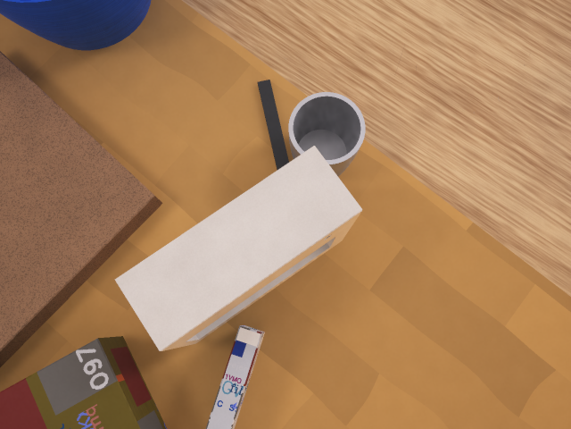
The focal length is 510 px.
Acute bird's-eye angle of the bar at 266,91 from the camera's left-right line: 78°
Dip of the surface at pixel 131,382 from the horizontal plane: 90°
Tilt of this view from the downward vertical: 12°
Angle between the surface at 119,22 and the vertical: 15°
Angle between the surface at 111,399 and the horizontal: 0°
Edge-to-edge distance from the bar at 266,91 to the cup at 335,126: 4 millimeters
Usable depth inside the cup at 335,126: 49 millimeters
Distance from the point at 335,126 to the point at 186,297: 174 millimeters
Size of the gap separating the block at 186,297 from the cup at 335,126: 6 millimeters
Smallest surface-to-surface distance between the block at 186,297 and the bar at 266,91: 8 millimeters
